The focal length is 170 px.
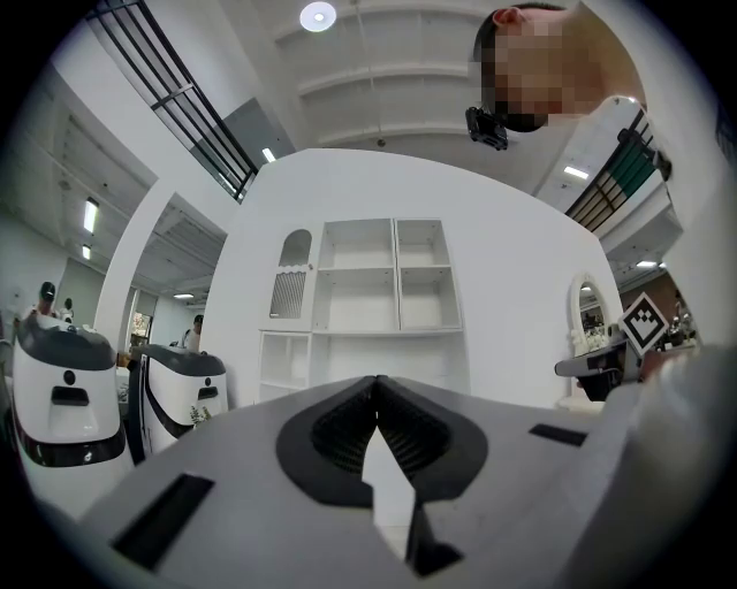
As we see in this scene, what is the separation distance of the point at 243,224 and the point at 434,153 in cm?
467.8

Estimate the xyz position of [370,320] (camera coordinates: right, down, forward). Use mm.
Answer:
(-8, 157, 1014)

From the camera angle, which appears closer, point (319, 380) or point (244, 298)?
point (319, 380)

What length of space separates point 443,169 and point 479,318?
1432mm

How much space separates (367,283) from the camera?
3.400 ft

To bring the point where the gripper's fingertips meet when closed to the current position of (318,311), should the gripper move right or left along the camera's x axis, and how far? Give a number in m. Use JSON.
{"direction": "left", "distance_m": 0.279}

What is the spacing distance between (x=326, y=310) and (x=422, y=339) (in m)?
0.585

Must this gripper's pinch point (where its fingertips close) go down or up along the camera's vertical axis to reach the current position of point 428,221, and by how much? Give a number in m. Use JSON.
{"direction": "up", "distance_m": 0.473}

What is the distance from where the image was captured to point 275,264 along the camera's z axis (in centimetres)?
90.0

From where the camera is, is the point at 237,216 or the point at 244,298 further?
the point at 237,216

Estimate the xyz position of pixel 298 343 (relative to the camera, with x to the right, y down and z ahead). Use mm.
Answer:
(-468, 319, 1046)

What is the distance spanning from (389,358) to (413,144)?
16.941 ft

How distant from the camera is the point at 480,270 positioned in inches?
40.92

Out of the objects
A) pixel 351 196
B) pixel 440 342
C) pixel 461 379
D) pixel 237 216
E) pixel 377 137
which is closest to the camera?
pixel 461 379

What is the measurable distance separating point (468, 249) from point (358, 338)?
0.955 meters

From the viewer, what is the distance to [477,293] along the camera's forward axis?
99.6cm

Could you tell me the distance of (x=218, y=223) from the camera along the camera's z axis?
4.780 feet

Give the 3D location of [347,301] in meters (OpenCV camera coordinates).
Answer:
(-0.151, 0.050, 1.061)

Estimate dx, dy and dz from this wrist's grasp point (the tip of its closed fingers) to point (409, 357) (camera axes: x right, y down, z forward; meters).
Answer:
(0.210, 0.314, 0.848)

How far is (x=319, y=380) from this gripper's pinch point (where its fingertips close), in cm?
84.9

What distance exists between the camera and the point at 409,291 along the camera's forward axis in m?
1.051

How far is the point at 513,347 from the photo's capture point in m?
0.855

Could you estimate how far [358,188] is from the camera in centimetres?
144.0

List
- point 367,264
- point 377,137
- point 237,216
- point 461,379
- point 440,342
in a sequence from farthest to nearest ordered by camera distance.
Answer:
1. point 377,137
2. point 237,216
3. point 367,264
4. point 440,342
5. point 461,379

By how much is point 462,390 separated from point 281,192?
2.318 m

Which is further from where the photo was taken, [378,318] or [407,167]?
[407,167]

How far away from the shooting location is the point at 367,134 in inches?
137.35
